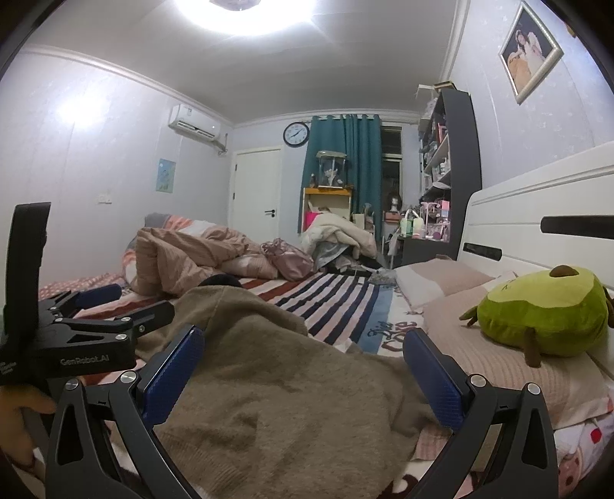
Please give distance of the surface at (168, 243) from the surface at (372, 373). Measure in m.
0.83m
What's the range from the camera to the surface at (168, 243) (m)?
0.82m
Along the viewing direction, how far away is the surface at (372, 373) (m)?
0.38m
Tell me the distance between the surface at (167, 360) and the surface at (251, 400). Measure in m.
0.34m
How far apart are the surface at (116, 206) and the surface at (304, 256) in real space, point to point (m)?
2.16m
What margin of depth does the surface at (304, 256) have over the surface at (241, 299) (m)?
0.92m
